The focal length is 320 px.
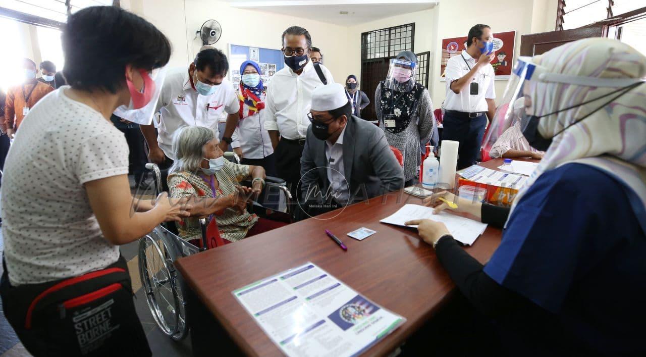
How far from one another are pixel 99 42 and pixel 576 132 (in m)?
1.17

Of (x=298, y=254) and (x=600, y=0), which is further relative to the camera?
(x=600, y=0)

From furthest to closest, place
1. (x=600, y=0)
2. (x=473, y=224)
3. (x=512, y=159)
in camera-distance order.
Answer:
(x=600, y=0)
(x=512, y=159)
(x=473, y=224)

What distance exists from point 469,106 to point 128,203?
2.95 meters

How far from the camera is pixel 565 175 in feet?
2.16

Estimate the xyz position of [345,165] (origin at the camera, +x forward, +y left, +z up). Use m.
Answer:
(1.79, -0.13, 0.07)

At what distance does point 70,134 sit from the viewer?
0.78 metres

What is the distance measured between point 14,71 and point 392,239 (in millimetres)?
5310

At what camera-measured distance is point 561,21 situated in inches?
197

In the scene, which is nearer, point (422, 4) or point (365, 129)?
point (365, 129)

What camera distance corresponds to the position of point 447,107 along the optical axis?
3.15m

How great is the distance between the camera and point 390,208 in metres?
1.44

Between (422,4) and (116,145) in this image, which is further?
(422,4)

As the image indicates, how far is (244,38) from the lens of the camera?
6.51 metres

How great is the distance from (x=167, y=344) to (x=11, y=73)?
15.7 feet

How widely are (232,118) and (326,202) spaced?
1.31 metres

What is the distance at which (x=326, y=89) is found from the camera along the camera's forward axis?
5.45 ft

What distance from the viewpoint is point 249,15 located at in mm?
6512

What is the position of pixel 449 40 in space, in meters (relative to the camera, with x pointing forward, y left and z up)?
(5.92, -2.36, 2.57)

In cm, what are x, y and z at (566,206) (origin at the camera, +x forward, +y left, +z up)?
(65, -50, -6)

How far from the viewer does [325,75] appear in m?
2.57

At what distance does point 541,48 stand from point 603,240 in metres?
5.07

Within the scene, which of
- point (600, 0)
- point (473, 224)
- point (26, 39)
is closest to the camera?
point (473, 224)
